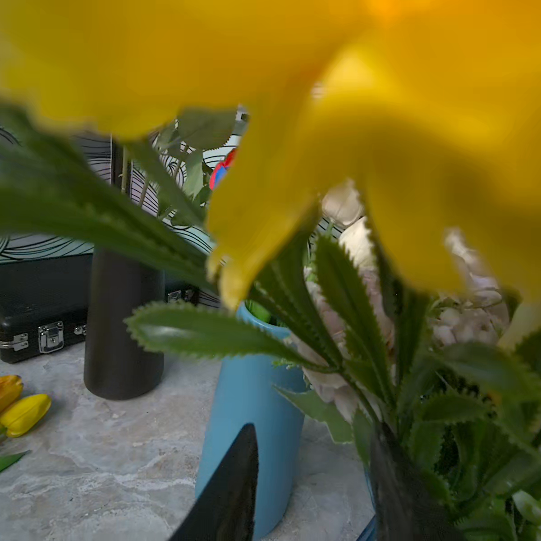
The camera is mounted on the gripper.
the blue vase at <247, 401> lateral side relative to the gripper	Left.
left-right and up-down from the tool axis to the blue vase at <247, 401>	Left 5.2 centimetres, down 11.9 centimetres.
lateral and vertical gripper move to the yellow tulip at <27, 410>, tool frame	Left 31.4 centimetres, down 19.5 centimetres.
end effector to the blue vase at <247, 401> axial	11.8 centimetres.
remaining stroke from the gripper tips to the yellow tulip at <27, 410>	17.0 centimetres.
